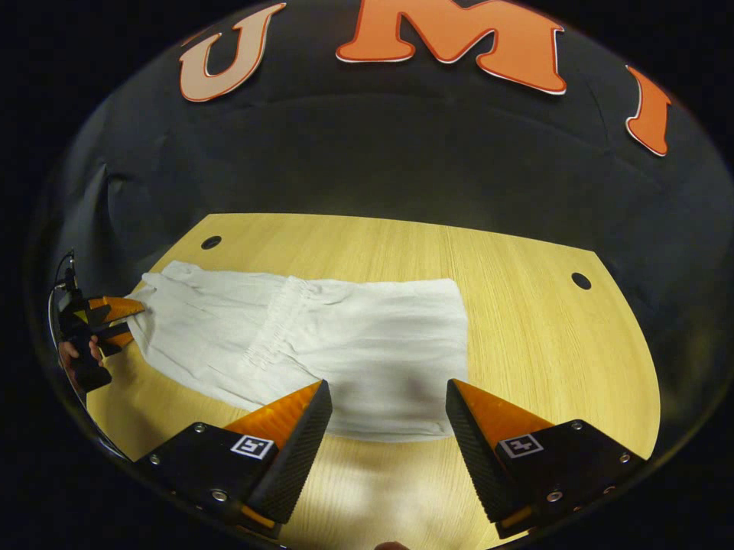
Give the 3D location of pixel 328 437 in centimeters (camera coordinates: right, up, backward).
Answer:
(-4.7, -20.2, -21.3)

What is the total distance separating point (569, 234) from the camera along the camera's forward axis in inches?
16.94

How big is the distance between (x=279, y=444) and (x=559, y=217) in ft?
2.004

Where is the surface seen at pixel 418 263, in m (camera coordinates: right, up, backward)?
(0.097, 0.024, -0.452)

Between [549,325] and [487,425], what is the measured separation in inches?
13.46

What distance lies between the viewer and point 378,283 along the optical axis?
38.5 centimetres

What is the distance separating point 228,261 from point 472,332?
0.497 m

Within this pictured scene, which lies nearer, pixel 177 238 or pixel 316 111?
pixel 316 111

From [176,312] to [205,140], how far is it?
43.3 centimetres

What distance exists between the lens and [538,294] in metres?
0.371

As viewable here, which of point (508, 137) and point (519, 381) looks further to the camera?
point (508, 137)

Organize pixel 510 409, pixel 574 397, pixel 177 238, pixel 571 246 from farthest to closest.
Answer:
pixel 177 238 → pixel 571 246 → pixel 574 397 → pixel 510 409

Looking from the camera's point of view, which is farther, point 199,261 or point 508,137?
point 199,261

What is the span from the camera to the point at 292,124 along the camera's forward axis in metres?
0.364

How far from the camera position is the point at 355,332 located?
301 millimetres

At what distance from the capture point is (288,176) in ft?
1.566

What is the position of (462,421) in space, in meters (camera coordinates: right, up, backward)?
(0.048, -0.087, -0.099)

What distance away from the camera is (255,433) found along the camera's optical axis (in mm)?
79

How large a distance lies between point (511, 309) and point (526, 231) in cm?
25.5

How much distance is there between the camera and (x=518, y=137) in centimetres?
29.9

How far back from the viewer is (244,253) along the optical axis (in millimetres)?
495

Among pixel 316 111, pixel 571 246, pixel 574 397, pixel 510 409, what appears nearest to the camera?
pixel 510 409

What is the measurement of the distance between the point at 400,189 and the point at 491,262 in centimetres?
25.0
